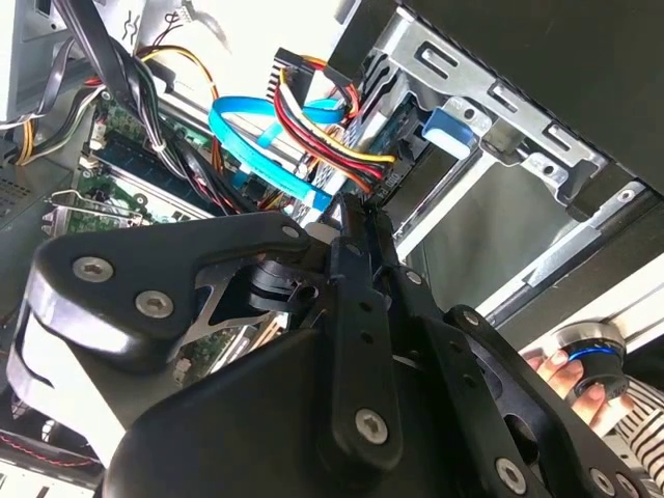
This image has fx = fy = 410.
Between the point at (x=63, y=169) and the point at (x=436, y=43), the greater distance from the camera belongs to the point at (x=63, y=169).
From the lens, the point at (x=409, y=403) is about 8.1 cm away.
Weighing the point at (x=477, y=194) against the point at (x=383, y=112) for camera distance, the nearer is the point at (x=383, y=112).
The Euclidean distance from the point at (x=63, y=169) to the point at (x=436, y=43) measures 33.0 cm.
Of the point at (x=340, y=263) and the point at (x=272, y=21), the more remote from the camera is the point at (x=272, y=21).
